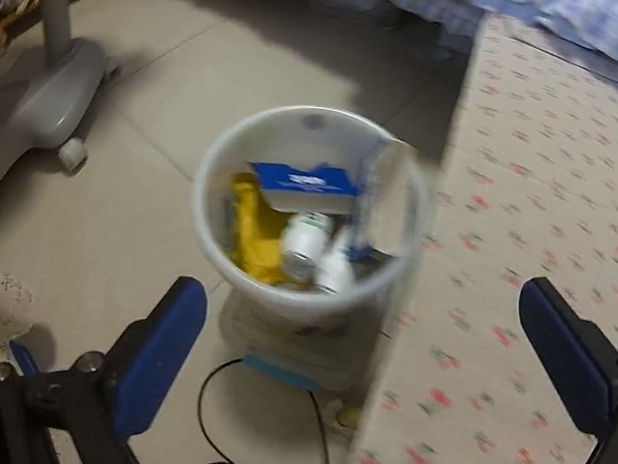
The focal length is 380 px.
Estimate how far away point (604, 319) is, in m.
0.236
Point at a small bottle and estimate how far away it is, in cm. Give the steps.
Pixel: (304, 242)
Opposite edges: (281, 239), (324, 252)
Span in pixels = √((324 − 281)² + (252 − 239)²) = 45 px
Real span ≈ 3.6 cm
Distance = focal length × real span ÷ span in pixels = 380 × 3.6 ÷ 45 = 30.4 cm
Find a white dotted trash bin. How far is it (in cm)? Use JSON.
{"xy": [301, 137], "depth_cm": 35.5}
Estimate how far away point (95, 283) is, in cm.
48.3
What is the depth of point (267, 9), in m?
1.014
